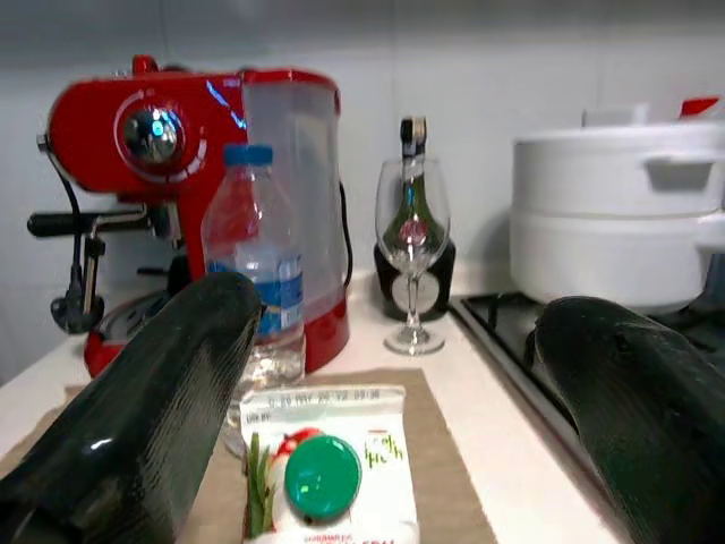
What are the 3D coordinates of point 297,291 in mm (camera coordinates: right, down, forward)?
(-43, 15, 301)

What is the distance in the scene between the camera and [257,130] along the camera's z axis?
39.3 centimetres

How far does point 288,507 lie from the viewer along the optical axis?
0.181m

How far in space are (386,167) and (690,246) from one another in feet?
0.955

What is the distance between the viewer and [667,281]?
41.2 cm

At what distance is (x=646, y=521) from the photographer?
0.071 metres

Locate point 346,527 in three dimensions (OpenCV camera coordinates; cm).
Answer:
(-0.7, 10.1, 18.0)

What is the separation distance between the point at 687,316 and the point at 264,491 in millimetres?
478

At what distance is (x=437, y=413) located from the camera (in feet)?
1.216

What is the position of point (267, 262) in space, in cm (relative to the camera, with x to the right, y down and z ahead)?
(-5.8, -0.4, 28.1)

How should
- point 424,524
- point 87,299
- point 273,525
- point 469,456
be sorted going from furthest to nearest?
point 87,299 > point 469,456 > point 424,524 > point 273,525

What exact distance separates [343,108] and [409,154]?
0.411 feet

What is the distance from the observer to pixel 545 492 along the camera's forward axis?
283 mm

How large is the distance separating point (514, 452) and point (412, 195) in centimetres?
26.0

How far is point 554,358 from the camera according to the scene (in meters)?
0.095

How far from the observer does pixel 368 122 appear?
0.608 meters

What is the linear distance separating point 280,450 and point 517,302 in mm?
443

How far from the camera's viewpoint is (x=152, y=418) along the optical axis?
0.192ft

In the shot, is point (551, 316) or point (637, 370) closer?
point (637, 370)

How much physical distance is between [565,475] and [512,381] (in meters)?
0.117

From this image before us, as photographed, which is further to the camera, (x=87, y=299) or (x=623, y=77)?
(x=623, y=77)

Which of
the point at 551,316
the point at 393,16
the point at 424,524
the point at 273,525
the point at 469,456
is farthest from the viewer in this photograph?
the point at 393,16

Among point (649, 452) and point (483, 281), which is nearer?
point (649, 452)
